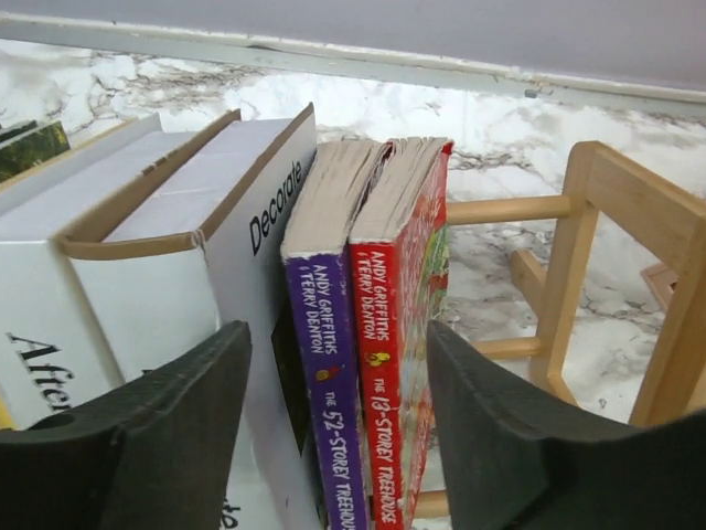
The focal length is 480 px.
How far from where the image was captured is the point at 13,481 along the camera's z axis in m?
0.05

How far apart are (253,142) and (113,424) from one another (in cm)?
15.1

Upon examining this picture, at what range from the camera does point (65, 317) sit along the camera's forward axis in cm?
13.8

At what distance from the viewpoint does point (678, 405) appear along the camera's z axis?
0.694ft

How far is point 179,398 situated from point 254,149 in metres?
0.13

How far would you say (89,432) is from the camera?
65 mm

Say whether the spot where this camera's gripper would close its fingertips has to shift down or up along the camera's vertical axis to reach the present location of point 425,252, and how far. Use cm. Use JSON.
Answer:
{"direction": "up", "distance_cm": 2.6}

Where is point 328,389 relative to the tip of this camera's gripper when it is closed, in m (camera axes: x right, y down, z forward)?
(-0.005, 0.030, 0.044)

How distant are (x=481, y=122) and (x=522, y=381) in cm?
41.3

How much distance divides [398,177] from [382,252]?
55 millimetres

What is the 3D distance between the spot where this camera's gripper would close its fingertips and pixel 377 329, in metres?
0.04

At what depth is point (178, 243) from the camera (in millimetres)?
126

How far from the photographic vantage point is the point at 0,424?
16.3 cm

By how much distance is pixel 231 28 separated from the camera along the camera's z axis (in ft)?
1.60

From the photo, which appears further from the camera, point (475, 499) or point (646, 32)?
point (646, 32)

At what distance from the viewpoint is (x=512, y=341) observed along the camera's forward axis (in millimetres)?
366

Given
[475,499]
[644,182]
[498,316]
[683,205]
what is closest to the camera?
[475,499]

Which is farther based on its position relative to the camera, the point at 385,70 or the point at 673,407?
the point at 385,70

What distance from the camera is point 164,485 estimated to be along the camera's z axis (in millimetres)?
81

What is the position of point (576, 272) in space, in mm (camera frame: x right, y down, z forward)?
(147, 5, 311)

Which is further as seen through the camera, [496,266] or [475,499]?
[496,266]

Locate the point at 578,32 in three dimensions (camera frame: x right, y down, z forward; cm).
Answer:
(20.8, -21.4, 43.7)

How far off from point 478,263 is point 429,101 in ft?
0.56

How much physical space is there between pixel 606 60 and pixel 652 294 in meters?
0.23

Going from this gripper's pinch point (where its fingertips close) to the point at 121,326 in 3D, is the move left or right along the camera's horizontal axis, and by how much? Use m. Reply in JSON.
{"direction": "left", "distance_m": 0.062}

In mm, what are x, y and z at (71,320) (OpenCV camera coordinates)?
(-82, 16, 139)

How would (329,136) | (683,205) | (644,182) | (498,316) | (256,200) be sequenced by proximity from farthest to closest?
(329,136), (498,316), (644,182), (683,205), (256,200)
